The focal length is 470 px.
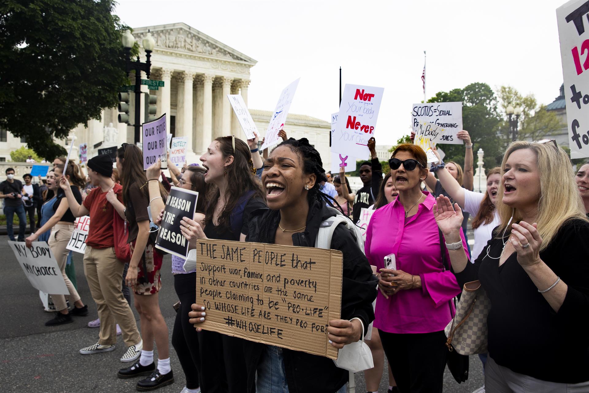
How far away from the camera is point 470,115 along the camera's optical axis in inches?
1886

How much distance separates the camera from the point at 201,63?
54312mm

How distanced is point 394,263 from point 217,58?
55394 millimetres

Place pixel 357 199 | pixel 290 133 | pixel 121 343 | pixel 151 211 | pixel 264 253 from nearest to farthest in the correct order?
pixel 264 253 → pixel 151 211 → pixel 121 343 → pixel 357 199 → pixel 290 133

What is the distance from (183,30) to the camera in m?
53.2

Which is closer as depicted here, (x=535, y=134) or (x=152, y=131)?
(x=152, y=131)

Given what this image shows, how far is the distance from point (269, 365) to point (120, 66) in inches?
928

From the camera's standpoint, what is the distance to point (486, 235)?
165 inches

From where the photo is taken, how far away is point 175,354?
16.3 ft

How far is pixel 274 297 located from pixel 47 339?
4.29 metres

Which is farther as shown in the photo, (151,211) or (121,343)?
(121,343)

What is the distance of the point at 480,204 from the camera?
14.1 feet

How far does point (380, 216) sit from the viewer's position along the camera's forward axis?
341cm

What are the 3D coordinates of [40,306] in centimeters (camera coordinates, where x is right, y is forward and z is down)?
(-358, 655, 155)

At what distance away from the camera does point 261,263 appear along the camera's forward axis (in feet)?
7.27

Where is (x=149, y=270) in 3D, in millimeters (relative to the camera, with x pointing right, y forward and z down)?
(-1333, 4281, 680)

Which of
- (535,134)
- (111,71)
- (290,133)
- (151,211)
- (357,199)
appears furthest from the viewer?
(290,133)

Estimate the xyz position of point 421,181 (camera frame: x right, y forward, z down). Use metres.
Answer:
(0.93, 3.41, -0.11)

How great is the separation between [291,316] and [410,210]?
148 cm

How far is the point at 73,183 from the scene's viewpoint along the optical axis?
6457mm

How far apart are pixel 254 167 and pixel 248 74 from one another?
55.0m

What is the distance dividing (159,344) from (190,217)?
5.06ft

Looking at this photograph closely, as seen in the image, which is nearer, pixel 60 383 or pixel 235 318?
pixel 235 318
